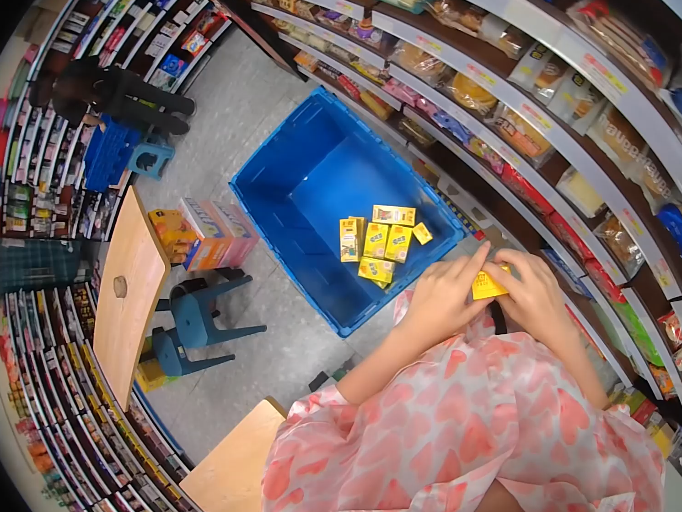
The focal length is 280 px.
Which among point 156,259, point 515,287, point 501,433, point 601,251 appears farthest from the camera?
point 156,259

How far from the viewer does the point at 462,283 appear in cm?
30.1

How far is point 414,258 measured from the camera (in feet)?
2.677

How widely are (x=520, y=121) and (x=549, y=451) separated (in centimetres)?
63.0

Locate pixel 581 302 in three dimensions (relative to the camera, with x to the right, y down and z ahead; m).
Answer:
(1.122, 0.224, 0.951)

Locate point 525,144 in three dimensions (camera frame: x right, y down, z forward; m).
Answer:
(0.413, -0.262, 0.502)

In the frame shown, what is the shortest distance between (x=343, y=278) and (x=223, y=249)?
0.927 metres

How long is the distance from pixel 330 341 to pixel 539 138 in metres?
1.517

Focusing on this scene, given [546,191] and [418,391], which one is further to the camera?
[546,191]

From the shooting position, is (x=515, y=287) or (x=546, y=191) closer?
(x=515, y=287)

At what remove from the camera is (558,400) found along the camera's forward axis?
0.176 meters

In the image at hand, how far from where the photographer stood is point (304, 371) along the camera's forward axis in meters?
1.714

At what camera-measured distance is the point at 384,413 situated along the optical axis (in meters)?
0.230

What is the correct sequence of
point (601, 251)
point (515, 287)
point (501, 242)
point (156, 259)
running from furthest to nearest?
point (501, 242), point (156, 259), point (601, 251), point (515, 287)

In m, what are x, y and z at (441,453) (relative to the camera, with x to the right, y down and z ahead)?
(0.072, 0.154, 0.167)

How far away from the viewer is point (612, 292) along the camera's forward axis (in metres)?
0.566

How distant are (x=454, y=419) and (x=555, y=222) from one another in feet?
2.640

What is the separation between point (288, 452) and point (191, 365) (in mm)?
1851

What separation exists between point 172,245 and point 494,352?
4.663 feet

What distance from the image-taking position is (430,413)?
209mm

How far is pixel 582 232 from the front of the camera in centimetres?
50.2

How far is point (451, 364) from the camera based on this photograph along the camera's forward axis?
24.1 cm
